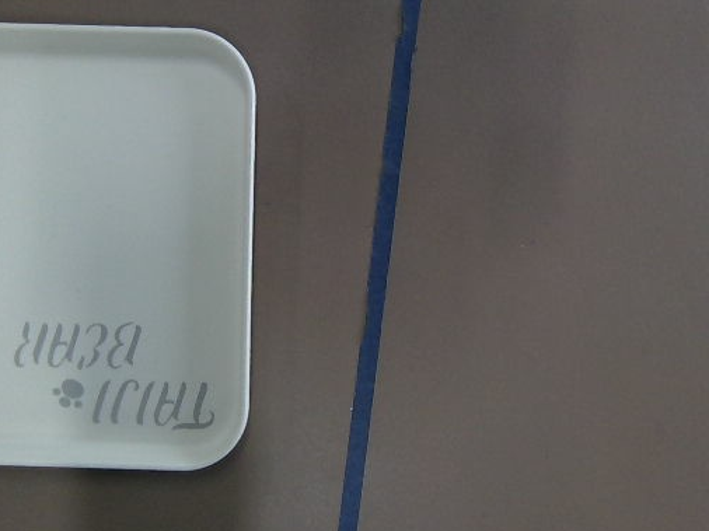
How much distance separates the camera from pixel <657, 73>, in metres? 0.341
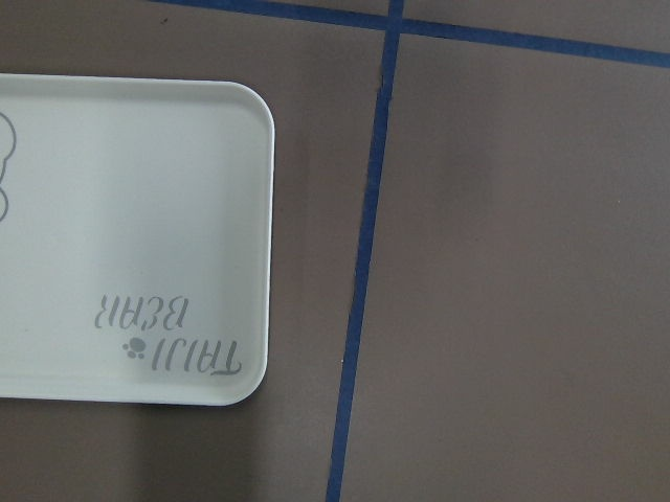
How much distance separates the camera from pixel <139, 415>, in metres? 0.350
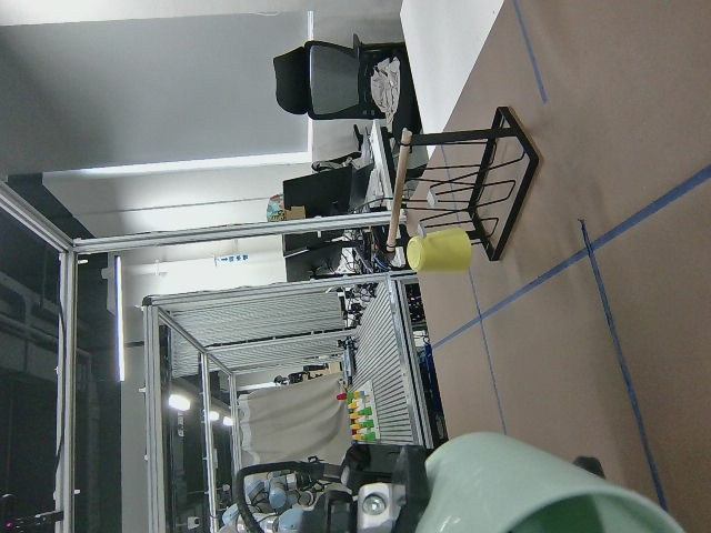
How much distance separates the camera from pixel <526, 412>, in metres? 0.837
